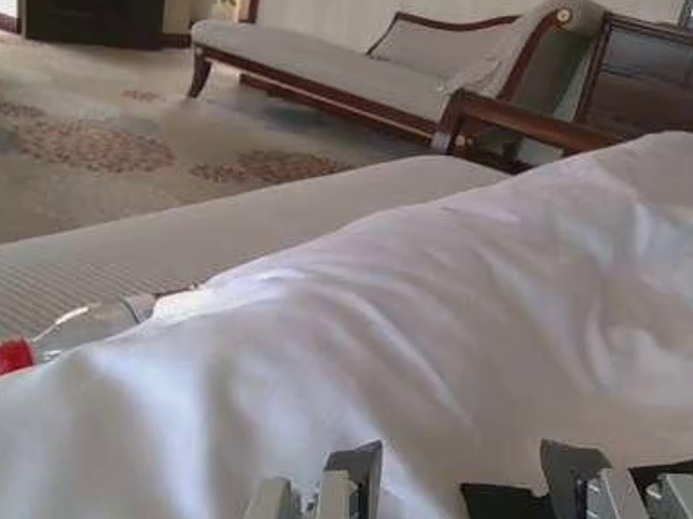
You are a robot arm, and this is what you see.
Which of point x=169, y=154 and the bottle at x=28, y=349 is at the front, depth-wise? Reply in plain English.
The closer one is the bottle at x=28, y=349.
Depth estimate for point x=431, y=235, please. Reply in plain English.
Close to 40.2 cm.
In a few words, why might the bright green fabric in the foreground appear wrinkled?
The fabric is white, not green.
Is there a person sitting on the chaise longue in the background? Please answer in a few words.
No, it is unoccupied.
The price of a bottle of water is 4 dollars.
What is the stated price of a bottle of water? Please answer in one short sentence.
The stated price of a bottle of water is 4 dollars.
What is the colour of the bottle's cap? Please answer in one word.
Red
